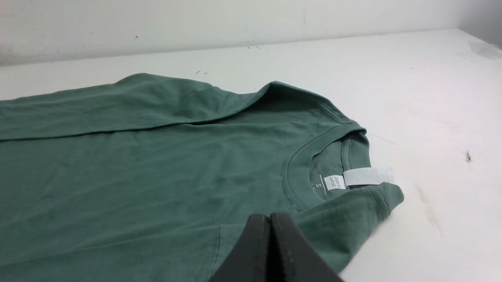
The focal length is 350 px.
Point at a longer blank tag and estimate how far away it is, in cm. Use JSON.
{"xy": [366, 175], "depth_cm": 35.1}
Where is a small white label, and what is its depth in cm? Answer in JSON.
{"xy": [335, 183], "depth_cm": 35.5}
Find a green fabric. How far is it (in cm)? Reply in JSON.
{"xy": [147, 158], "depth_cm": 41.8}
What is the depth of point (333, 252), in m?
0.285
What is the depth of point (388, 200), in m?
0.304
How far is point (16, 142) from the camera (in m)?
0.454
